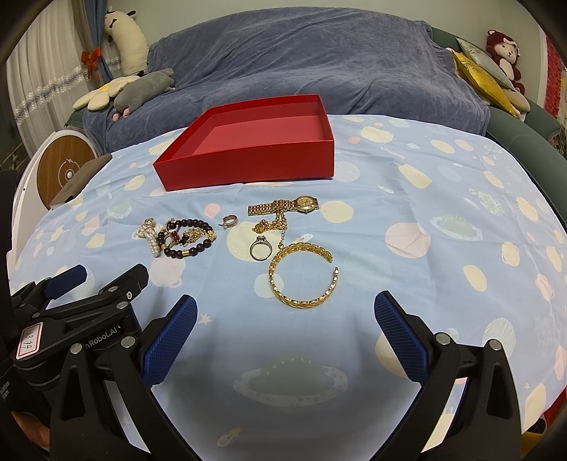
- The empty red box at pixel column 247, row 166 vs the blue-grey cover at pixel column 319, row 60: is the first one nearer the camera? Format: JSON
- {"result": true}
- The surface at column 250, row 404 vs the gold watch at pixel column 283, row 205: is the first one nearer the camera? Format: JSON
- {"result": true}
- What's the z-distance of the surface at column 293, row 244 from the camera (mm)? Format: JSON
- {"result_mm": 198}
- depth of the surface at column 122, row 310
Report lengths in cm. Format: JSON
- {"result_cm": 8.3}
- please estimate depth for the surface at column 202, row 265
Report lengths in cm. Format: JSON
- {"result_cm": 19.4}
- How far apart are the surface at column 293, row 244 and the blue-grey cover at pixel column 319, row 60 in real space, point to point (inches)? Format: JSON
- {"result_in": 46.5}
